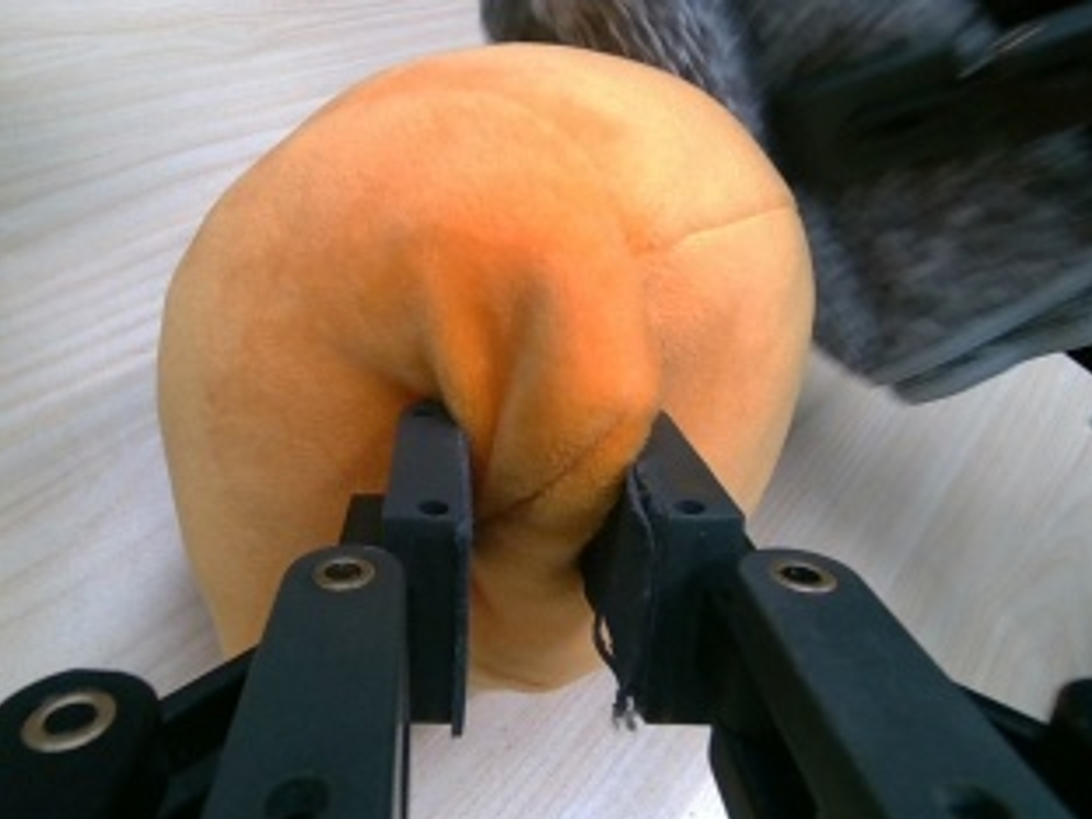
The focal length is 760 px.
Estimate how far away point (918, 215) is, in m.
0.172
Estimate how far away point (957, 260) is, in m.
0.171
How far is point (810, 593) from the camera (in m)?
0.067
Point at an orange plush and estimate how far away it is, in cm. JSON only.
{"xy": [491, 299], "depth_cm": 8.7}
